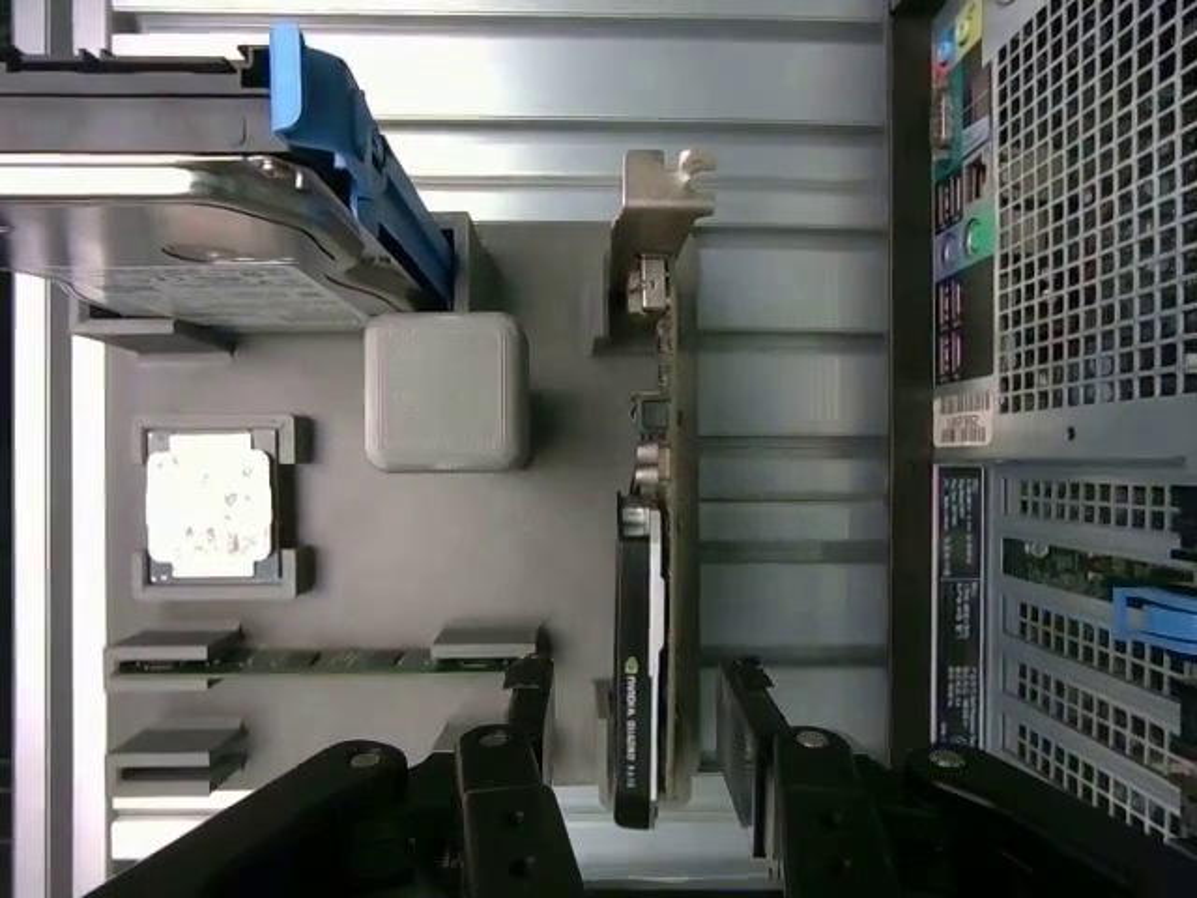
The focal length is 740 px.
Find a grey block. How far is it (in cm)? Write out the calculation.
Location: (444, 390)
Endpoints: (363, 392), (528, 392)
Size in pixels = 528 − 363 = 165 px
Actual size ≈ 3.0 cm
Distance from the camera = focal length × actual size / size in pixels = 740 × 3.0 / 165 = 13.5 cm
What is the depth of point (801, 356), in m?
0.278
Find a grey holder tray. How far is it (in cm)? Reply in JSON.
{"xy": [374, 562], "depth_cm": 27.2}
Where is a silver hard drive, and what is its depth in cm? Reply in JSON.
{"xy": [176, 216], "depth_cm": 13.8}
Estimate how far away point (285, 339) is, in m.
0.269
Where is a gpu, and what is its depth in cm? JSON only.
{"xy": [655, 562], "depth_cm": 19.7}
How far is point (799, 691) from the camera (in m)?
0.278
